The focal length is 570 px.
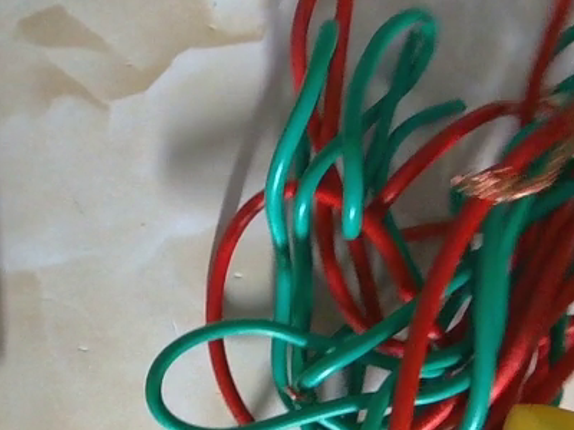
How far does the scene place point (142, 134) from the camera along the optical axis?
10.6 centimetres

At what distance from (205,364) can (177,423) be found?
1.3 centimetres

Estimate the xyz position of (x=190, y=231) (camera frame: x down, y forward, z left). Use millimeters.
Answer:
(3, 110, 19)

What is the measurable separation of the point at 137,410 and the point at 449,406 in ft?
0.190

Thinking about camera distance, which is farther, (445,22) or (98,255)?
(445,22)

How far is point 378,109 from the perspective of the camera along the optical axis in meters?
0.118

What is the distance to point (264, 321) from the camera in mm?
106

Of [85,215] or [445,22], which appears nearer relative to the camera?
[85,215]

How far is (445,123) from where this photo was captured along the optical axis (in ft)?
0.436

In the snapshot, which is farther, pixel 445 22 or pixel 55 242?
pixel 445 22

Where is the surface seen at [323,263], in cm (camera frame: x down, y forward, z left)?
(1.0, 11.5, -0.7)

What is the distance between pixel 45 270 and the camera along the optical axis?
0.327ft

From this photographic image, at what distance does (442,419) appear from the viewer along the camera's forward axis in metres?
0.102

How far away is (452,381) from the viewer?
0.320ft

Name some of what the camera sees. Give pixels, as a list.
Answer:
- dense knot [408, 307]

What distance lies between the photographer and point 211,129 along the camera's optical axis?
0.111 m

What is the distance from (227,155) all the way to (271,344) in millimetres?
39
